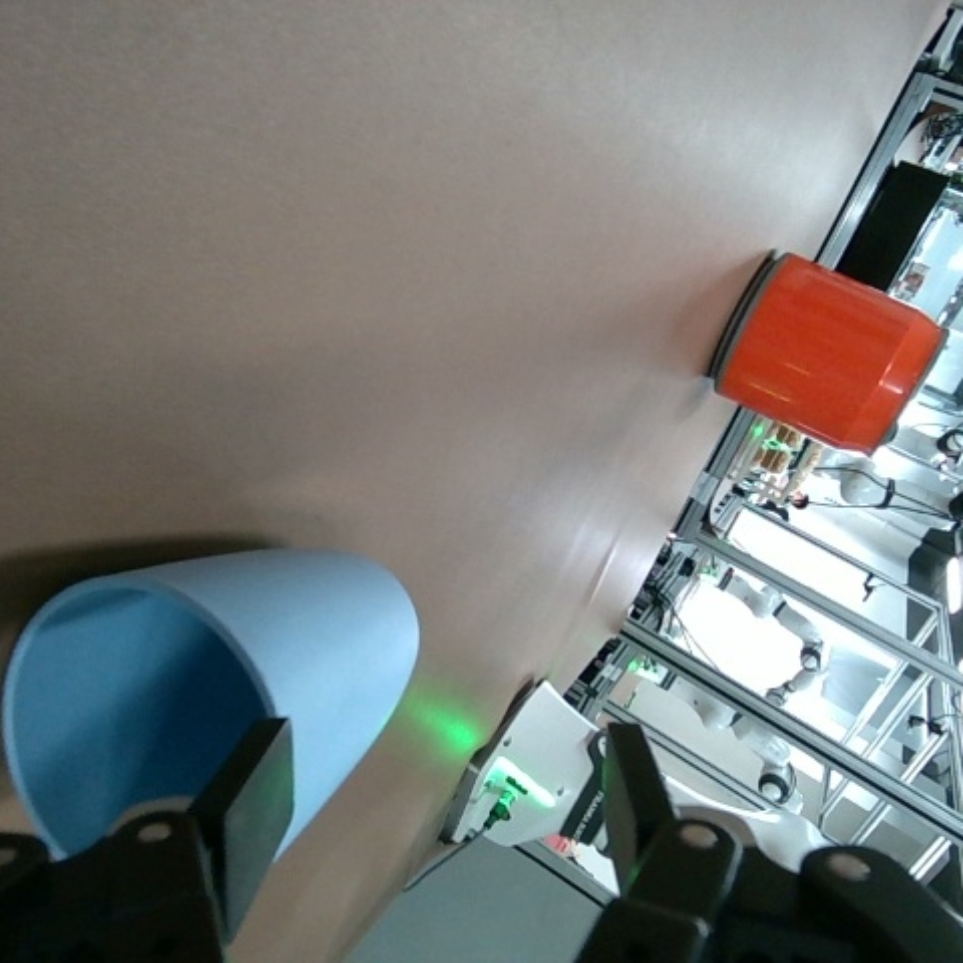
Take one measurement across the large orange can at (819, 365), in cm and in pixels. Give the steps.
True size ≈ 16.7 cm
Endpoints: (790, 424), (860, 284)
Apparent size = √((860 − 790)² + (424 − 284)²) = 157 px
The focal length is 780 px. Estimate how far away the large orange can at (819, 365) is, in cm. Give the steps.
Depth = focal length × true size / apparent size = 780 × 16.7 / 157 = 83.0 cm
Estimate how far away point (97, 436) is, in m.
0.172
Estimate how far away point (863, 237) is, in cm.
183.4
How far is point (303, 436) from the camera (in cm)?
24.4
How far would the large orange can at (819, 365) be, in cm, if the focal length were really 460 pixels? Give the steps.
Depth = focal length × true size / apparent size = 460 × 16.7 / 157 = 48.9 cm
